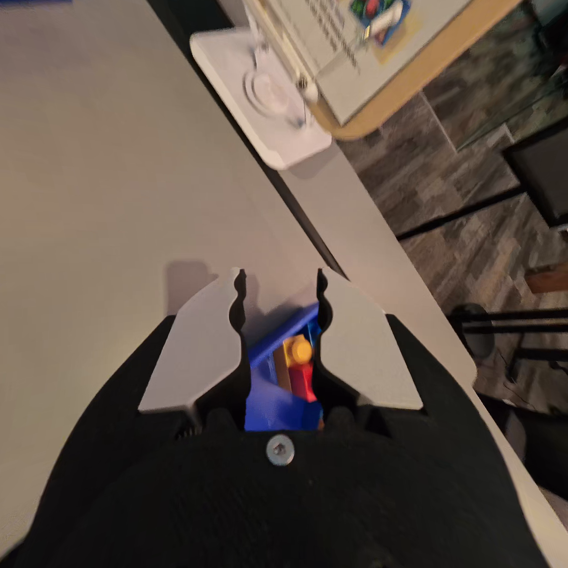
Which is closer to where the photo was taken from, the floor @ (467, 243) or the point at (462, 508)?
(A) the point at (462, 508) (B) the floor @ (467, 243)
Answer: (A) the point at (462, 508)
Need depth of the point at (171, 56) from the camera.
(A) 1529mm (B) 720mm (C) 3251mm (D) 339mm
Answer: (D) 339mm
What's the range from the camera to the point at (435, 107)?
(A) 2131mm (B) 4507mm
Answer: (A) 2131mm
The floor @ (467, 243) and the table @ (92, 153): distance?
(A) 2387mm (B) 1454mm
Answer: (A) 2387mm
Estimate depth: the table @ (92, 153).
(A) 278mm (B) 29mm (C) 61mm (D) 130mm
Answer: (A) 278mm
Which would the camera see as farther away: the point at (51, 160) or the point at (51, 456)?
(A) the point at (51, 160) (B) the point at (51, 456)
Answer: (A) the point at (51, 160)
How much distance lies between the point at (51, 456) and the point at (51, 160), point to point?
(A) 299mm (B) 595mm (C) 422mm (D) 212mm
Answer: (A) 299mm
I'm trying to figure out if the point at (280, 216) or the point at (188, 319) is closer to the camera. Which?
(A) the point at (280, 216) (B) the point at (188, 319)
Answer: (B) the point at (188, 319)
